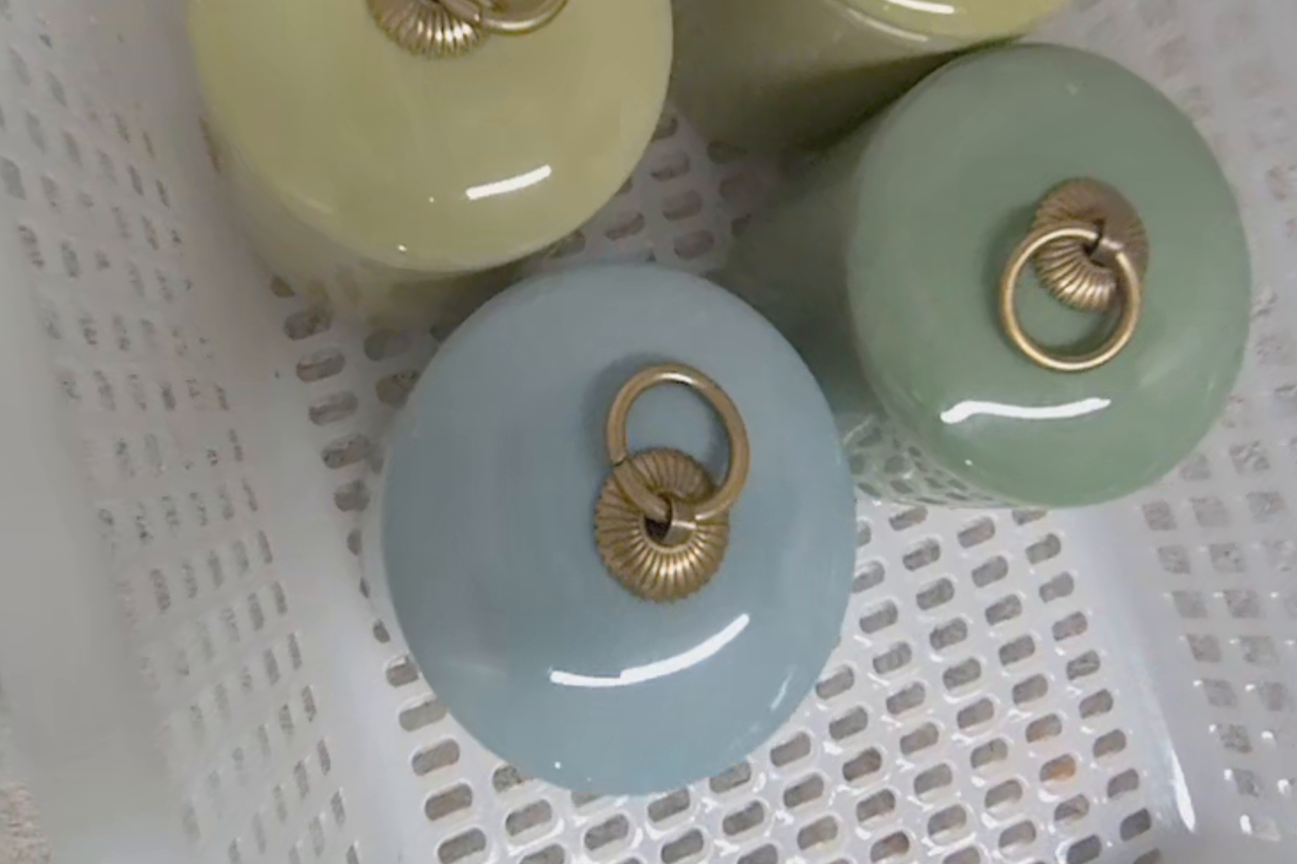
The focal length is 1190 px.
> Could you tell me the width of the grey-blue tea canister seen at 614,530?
0.076 m
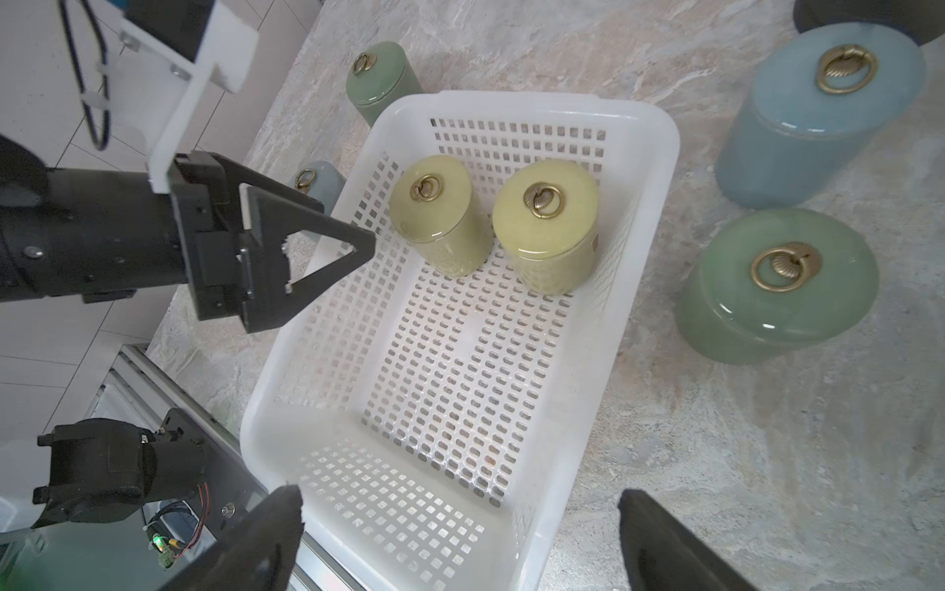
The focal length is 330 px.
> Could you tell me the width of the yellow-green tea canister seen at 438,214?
0.075 m
